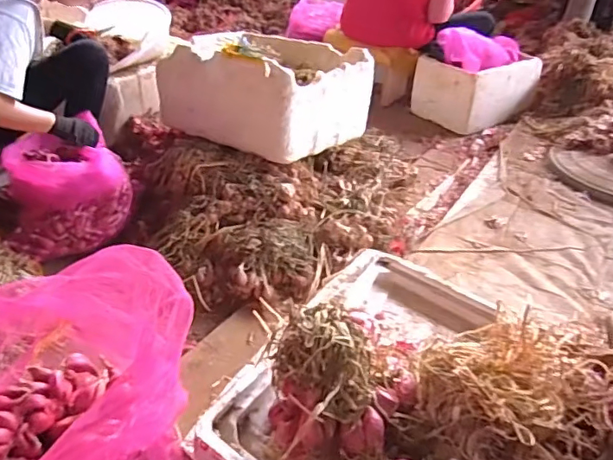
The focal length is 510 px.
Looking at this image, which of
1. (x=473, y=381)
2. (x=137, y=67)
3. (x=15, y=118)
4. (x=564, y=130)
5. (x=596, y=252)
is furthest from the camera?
(x=564, y=130)

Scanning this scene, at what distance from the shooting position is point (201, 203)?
1356mm

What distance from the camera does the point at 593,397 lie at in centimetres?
50.8

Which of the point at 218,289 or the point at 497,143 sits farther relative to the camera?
the point at 497,143

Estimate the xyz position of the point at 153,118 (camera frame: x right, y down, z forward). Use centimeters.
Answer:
(-55.4, -40.4, 183.0)

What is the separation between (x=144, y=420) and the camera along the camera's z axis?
1.588 ft

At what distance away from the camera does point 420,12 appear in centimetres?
213.5

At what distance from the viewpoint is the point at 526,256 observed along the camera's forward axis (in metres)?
1.443

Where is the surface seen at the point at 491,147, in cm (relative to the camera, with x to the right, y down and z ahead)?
(72.1, -32.5, 201.1)

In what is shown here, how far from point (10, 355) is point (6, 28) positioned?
2.354 feet

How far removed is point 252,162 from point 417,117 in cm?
108.2

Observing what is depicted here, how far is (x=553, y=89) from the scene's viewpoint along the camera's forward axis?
2.265 metres

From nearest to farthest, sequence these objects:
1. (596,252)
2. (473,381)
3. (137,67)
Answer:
(473,381) < (596,252) < (137,67)

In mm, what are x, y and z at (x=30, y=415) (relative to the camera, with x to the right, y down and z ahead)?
(-301, 201, 565)

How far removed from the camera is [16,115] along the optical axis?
1.216m

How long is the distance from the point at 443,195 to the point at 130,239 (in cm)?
99.0

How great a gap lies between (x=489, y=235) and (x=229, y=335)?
2.654ft

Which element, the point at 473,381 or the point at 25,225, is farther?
the point at 25,225

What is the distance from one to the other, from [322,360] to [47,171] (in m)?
1.036

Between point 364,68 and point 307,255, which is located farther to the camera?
point 364,68

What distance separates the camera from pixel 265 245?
1.261 meters

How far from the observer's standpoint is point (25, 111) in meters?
1.216

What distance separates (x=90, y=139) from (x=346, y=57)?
2.712 feet
